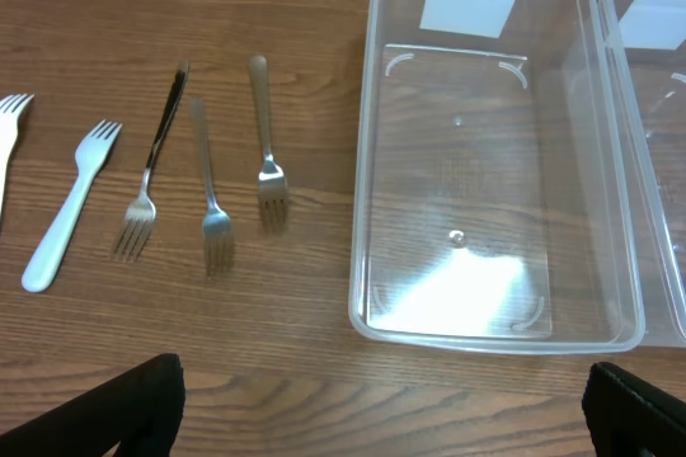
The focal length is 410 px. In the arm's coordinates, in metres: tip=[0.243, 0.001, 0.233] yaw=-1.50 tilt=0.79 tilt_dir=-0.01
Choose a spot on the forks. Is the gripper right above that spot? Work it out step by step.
Forks: at (207, 191)
Spot straight below the gripper: (356, 373)
Gap right in the image ≈ -0.135 m
Gap up in the image ≈ 0.148 m
Image right, in the arm's axes = (cos(yaw), sin(yaw)) = (cos(-1.50), sin(-1.50)) = (0.071, -0.997)
Image up, in the arm's axes = (-sin(yaw), cos(yaw)) = (0.997, 0.071)
Move = gap right * image right + gap up * image up = -0.135 * (0.071, -0.997) + 0.148 * (0.997, 0.071) = (0.138, 0.145) m
Target = tip + move = (0.243, 0.001) + (0.138, 0.145) = (0.381, 0.146) m
Distance to move = sqrt(0.138^2 + 0.145^2) = 0.200 m
Lined up (within 0.02 m)? 0.200 >= 0.02, so no
